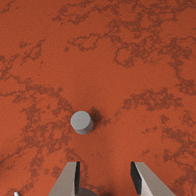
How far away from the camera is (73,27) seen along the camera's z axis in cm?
56.2

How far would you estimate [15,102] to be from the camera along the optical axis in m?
0.46

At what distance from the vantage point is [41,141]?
15.53 inches

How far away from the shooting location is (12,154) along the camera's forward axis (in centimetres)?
39.0

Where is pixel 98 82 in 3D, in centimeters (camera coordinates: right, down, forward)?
(0.1, -3.5, 44.6)

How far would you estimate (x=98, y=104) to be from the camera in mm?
416

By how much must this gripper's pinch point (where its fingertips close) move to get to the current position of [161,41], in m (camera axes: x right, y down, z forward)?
(0.143, -0.177, 0.350)

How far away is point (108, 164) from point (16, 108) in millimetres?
243

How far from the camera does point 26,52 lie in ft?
1.78

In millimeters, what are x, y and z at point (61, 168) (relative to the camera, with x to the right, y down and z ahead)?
(-66, 127, 359)

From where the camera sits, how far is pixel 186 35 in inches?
18.63

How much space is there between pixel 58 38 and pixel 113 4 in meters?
0.19

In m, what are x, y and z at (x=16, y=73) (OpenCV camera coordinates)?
(-0.207, -0.062, 0.506)

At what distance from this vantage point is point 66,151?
37.4cm

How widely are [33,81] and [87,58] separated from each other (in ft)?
0.47

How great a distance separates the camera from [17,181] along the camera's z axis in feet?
1.18

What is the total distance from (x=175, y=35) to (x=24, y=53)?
0.39 m

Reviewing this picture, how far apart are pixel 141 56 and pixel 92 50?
0.12 metres

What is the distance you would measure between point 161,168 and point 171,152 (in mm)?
32
